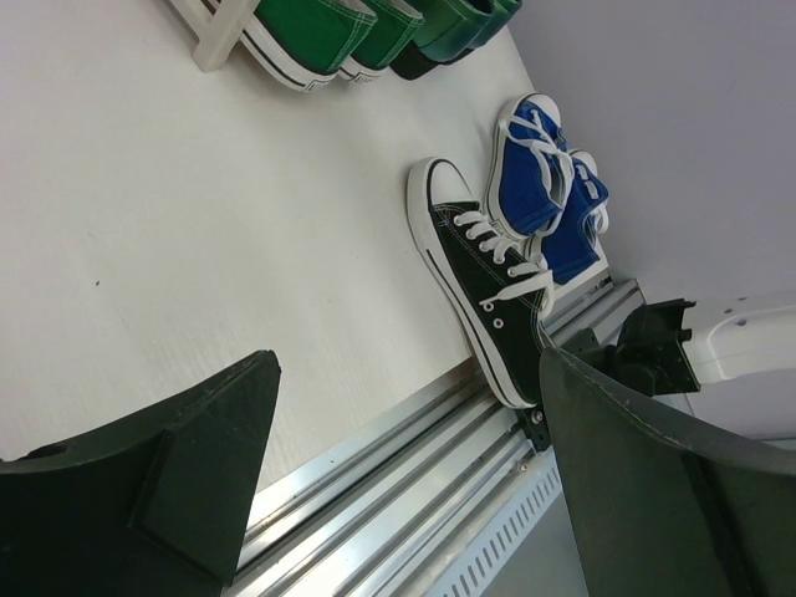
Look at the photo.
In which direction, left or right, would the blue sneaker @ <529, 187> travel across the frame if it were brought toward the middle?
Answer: left
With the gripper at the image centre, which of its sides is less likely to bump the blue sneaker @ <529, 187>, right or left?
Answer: left
